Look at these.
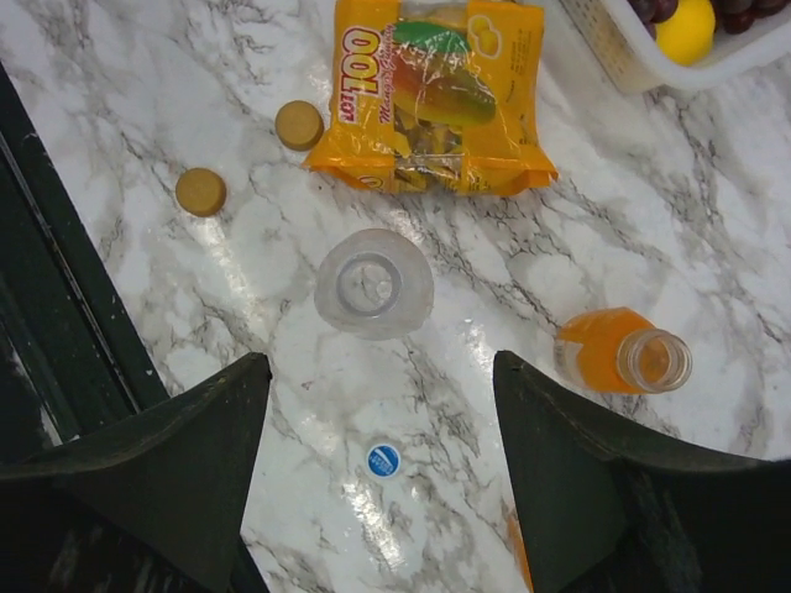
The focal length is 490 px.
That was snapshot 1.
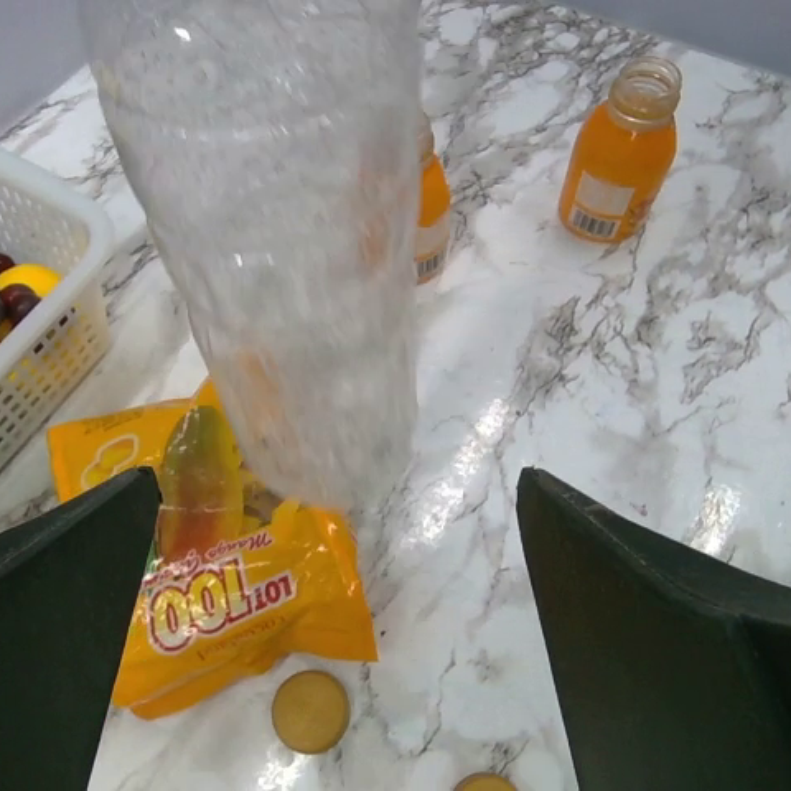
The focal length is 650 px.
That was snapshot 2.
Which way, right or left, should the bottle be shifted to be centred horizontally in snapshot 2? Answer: Left.
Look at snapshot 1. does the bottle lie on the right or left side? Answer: Right.
